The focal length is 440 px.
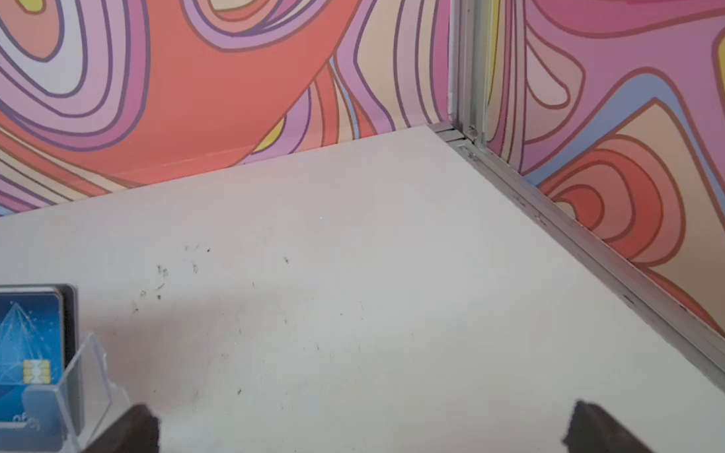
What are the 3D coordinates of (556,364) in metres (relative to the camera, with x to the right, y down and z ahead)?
(0.110, 0.072, 0.264)

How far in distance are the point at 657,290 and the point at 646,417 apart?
16.6 cm

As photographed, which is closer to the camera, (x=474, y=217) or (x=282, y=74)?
(x=474, y=217)

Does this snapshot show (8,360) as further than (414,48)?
No

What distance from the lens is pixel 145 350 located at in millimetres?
299

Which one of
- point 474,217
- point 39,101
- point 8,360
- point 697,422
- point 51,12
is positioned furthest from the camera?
point 39,101

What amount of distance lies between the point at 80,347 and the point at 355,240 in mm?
226

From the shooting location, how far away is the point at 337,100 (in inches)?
20.97

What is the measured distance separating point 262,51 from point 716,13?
0.402m

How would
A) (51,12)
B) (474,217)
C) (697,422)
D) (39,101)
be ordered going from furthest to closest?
(39,101)
(51,12)
(474,217)
(697,422)

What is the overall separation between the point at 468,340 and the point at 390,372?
2.08 inches

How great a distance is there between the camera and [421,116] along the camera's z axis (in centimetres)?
57.5

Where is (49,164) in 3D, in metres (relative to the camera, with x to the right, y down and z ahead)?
(-0.344, -0.066, 0.479)

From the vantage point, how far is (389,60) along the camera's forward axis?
0.526 meters

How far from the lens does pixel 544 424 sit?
0.237 metres

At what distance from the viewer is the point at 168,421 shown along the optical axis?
10.10 inches

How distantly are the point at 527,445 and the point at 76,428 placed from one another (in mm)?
198

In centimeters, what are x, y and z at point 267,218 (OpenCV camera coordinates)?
(-8.7, -0.8, 40.9)

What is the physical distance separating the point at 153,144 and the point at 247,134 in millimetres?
105

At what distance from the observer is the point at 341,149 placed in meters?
0.508

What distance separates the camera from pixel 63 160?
481 mm

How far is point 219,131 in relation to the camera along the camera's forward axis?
511mm

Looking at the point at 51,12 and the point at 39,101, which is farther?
the point at 39,101
